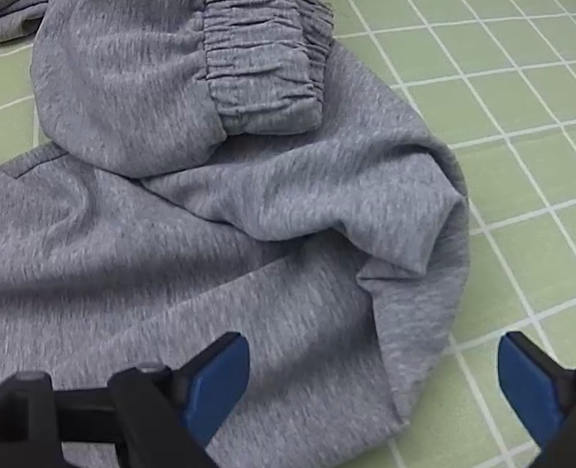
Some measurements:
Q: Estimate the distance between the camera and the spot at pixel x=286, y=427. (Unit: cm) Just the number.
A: 18
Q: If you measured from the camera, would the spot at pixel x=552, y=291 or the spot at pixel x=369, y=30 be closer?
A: spot at pixel x=552, y=291
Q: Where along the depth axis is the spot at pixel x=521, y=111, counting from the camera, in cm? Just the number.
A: 28
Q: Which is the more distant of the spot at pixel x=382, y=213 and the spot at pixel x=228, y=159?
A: spot at pixel x=228, y=159
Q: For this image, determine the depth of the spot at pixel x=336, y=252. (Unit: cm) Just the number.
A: 20
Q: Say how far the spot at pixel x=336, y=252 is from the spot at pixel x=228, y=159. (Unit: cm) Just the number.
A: 6
